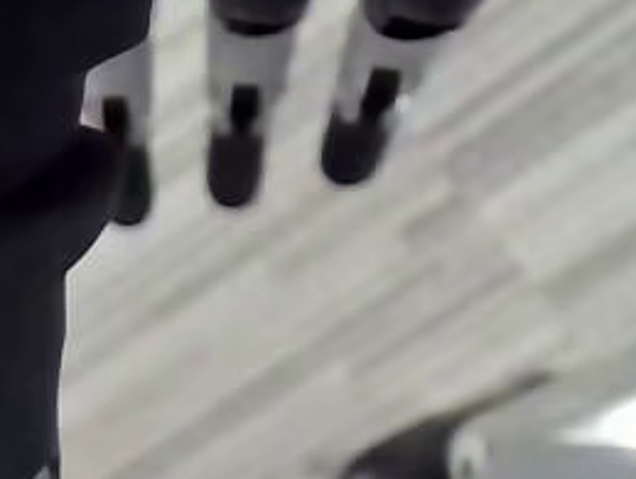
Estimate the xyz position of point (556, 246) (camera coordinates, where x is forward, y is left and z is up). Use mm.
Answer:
(566, -166, -7)

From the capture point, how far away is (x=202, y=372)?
58.7cm

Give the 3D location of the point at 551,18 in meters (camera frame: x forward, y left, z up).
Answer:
(0.609, -0.170, 0.163)

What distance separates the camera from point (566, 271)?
0.560 metres

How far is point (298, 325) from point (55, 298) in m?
0.519

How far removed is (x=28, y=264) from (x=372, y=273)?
0.526 m

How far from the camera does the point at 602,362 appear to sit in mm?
542

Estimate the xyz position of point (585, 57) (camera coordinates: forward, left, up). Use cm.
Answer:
(59.8, -19.1, 13.1)

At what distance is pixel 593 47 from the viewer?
599 mm

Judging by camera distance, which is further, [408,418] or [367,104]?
[408,418]

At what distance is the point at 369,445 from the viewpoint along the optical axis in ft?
1.822

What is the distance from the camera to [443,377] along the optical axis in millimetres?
555

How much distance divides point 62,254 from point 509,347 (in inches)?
20.41

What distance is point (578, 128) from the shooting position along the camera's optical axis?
58.6 centimetres

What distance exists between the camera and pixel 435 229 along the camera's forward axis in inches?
22.93

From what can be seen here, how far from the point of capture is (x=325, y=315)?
0.580 meters

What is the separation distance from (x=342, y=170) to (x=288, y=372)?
0.401 m

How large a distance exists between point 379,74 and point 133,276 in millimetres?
497

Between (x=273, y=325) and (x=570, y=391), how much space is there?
215 millimetres
